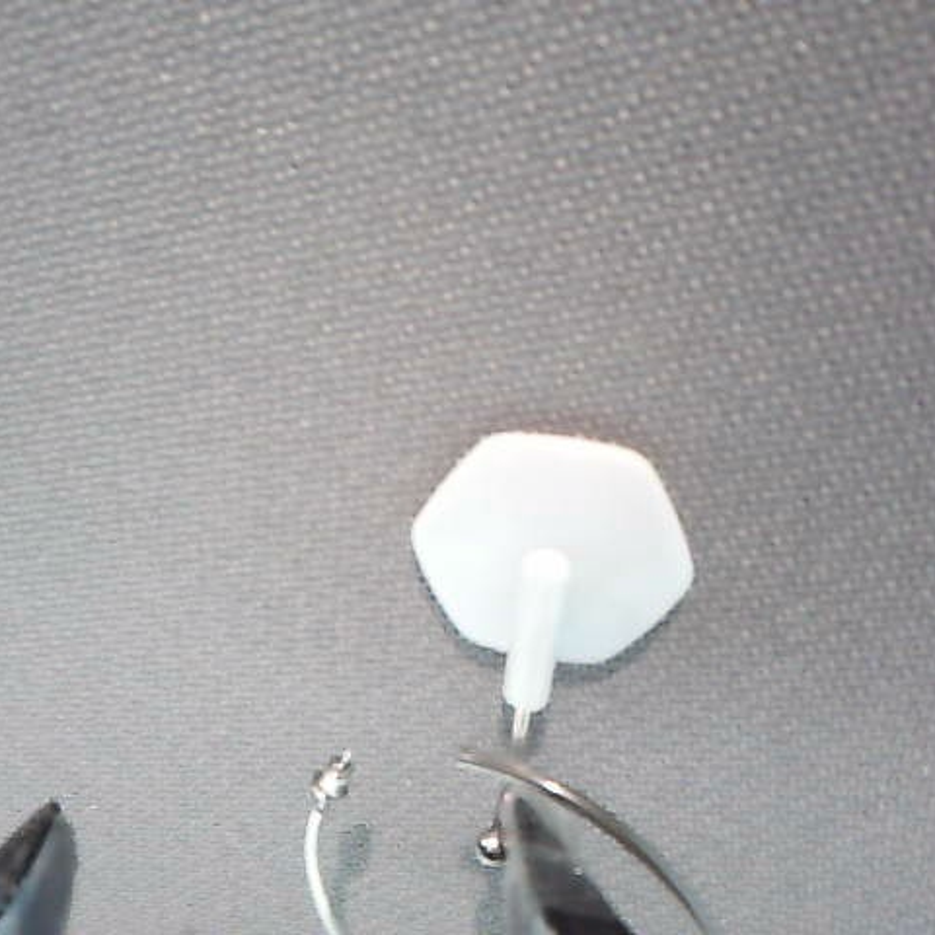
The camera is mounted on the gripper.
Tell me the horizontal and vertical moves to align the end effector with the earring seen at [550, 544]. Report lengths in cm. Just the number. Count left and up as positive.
[-2.8, 2.2]
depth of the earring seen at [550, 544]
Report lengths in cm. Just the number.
9.9
